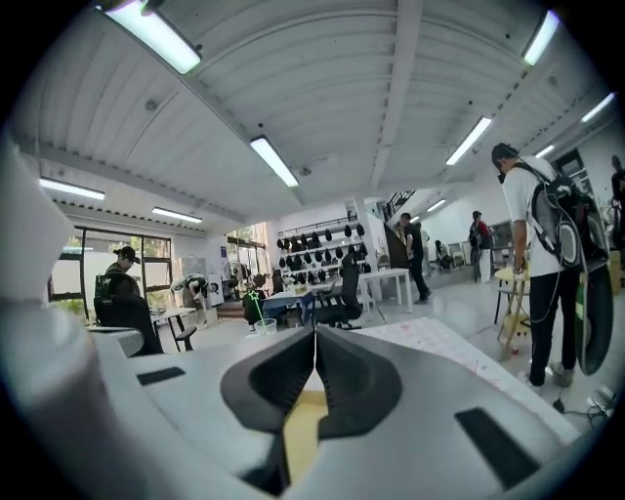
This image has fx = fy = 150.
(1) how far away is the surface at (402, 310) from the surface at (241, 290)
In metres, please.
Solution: 4.93 m
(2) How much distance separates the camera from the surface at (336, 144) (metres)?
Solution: 2.12 m
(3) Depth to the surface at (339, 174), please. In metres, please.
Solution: 3.06 m
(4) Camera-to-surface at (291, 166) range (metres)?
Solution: 2.53 m
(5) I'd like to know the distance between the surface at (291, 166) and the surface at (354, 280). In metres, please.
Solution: 2.31 m
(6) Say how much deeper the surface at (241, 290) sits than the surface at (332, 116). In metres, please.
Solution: 3.32 m
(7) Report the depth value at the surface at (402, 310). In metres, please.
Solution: 2.56 m
